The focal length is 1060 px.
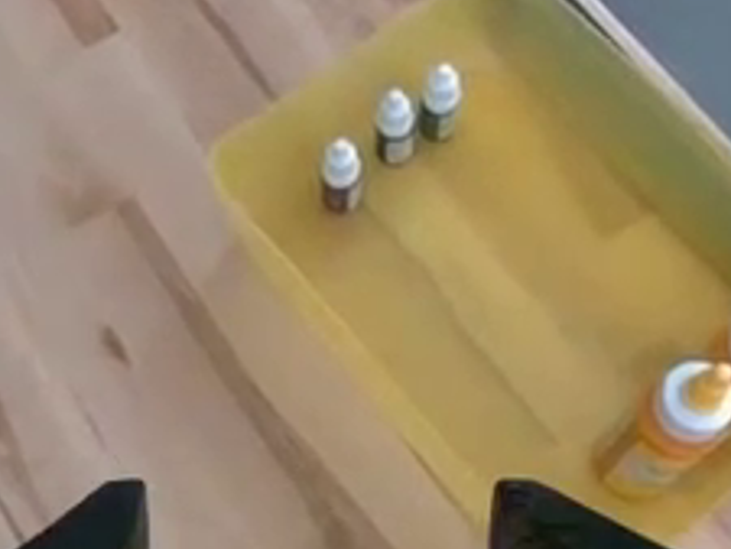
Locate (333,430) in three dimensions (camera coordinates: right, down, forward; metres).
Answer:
(-0.016, 0.073, 0.491)

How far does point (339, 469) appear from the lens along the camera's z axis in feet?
1.582

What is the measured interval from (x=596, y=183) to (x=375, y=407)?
16.2 cm

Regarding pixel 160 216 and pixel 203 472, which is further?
pixel 160 216

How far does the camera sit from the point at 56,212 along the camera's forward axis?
0.536 metres

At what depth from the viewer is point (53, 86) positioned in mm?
570

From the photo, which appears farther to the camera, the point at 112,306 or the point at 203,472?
the point at 112,306

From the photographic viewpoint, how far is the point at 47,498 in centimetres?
47.1

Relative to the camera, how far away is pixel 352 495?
47.7 cm

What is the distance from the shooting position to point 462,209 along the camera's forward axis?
1.780ft

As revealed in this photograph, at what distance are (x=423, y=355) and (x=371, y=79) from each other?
134mm

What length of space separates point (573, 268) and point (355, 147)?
0.405 ft

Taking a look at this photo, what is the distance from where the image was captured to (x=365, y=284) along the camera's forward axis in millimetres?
523

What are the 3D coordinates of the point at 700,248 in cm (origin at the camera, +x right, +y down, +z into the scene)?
(15.8, -1.1, 53.2)

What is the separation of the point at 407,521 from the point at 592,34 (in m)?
0.245

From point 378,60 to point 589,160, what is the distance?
0.122 m

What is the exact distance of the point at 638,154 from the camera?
0.543 meters

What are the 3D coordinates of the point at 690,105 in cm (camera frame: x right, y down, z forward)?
(16.1, -8.4, 56.2)

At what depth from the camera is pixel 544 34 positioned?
54.2 centimetres

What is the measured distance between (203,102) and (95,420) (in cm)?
18.4

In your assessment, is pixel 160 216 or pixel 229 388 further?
pixel 160 216
